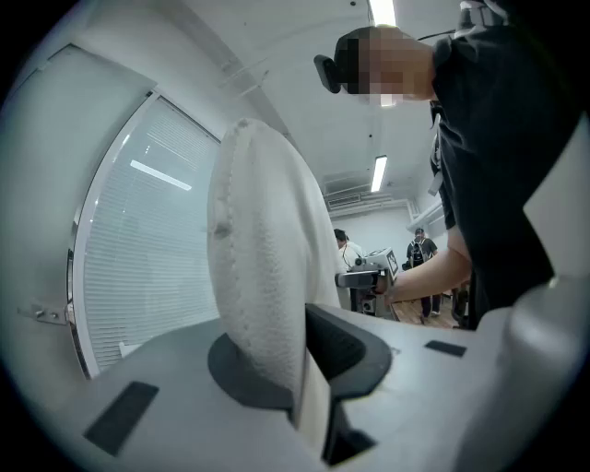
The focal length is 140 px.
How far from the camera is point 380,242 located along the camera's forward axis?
13.012 ft

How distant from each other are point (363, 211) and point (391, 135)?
254.6 cm

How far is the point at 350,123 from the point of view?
1901mm

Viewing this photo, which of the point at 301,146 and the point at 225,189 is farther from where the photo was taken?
the point at 301,146

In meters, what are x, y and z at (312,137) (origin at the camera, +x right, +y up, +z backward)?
(0.305, 1.800, -2.226)

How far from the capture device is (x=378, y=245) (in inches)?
156.56

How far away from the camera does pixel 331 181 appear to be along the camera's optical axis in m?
3.575

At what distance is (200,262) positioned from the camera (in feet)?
2.810

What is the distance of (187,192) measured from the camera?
31.95 inches

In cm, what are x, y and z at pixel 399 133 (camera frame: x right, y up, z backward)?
(194.8, 192.7, -187.9)

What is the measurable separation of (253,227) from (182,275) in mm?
944

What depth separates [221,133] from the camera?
1.114 m

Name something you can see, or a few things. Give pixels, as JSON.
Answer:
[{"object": "cushion", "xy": [263, 296]}]

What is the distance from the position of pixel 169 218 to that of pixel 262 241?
95.1 centimetres

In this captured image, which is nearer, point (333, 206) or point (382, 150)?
point (382, 150)

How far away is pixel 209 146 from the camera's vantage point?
38.94 inches

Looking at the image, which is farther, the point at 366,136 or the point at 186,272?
the point at 366,136

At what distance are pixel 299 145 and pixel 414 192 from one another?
3.751 metres
